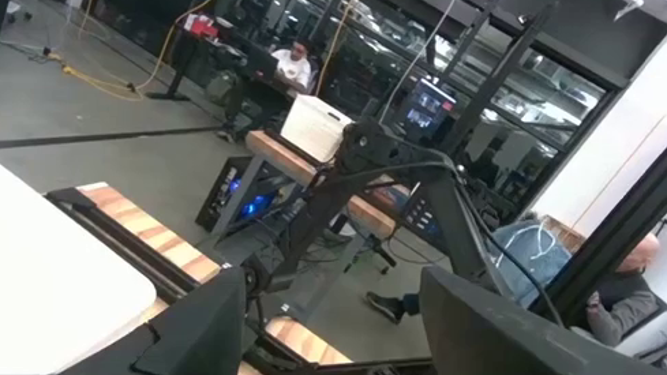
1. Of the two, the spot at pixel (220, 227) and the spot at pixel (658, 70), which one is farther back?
the spot at pixel (658, 70)
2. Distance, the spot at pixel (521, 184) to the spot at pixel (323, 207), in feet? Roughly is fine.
roughly 15 ft
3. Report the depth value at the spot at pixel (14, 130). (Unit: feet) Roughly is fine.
roughly 8 ft
